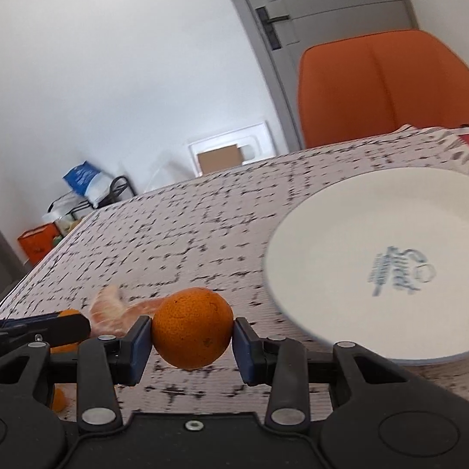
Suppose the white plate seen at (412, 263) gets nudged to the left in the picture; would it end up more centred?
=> Yes
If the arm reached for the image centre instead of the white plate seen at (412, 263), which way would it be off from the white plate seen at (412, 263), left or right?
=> Left
